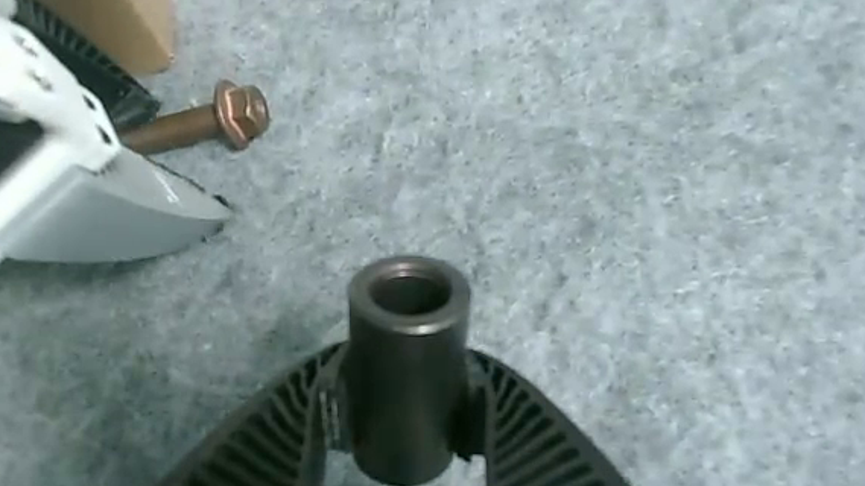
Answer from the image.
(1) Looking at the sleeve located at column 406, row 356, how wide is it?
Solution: The sleeve located at column 406, row 356: about 2.1 cm.
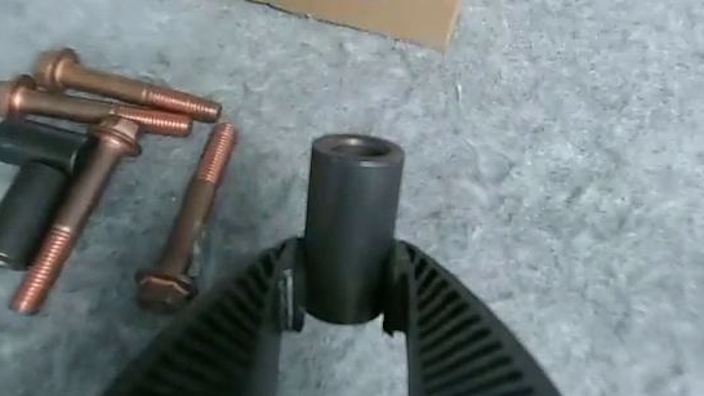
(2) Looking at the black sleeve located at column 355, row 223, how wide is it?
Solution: The black sleeve located at column 355, row 223: about 1.8 cm.
